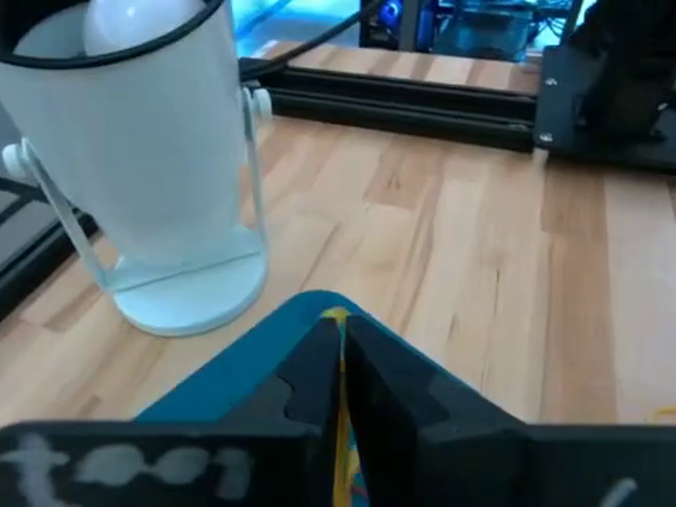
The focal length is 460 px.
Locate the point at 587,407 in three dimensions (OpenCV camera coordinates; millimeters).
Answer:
(128, 79, 242)

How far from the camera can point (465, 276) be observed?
0.308 m

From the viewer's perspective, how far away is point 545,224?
34.4 centimetres

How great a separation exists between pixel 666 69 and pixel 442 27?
1.948 meters

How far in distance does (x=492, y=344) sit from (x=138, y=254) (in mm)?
213

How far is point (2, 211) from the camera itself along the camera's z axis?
1736 mm

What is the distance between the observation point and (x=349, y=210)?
0.360 m

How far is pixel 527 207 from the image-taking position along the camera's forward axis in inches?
14.15

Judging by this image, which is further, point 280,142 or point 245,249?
point 280,142

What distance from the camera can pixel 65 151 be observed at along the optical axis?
0.591 feet

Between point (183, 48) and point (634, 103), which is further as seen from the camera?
point (634, 103)

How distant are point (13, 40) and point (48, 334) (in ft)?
0.572

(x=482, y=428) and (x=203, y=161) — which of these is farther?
(x=203, y=161)

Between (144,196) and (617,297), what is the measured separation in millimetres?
283

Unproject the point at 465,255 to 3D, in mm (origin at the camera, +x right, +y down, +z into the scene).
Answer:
(87, 2, 322)

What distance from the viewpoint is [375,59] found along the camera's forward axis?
1.843ft

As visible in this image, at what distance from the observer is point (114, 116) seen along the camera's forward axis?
161mm

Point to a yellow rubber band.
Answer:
(341,369)
